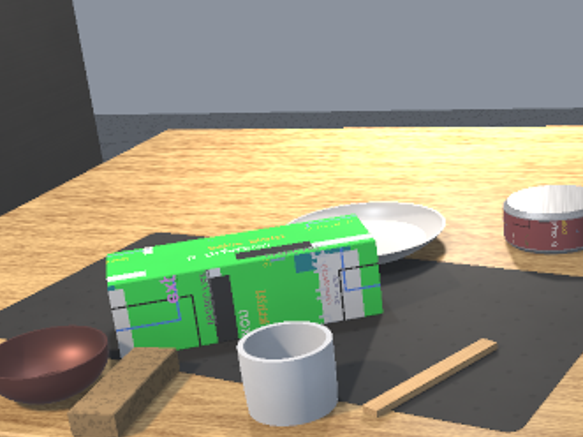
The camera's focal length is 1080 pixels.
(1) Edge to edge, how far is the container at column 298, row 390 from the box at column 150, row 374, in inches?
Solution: 2.6
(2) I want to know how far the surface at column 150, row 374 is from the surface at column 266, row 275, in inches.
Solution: 4.6
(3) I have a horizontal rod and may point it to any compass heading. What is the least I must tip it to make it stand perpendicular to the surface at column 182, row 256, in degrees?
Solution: 90
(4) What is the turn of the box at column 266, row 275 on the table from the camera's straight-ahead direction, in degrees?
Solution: 83
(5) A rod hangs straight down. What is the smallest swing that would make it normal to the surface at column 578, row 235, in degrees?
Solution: 90
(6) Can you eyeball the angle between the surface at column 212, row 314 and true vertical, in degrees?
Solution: 0
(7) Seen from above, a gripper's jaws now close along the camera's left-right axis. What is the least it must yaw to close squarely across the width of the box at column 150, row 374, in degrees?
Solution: 20
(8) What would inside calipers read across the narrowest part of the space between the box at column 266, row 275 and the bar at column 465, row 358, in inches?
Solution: 3.7
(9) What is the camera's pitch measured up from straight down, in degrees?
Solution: 72
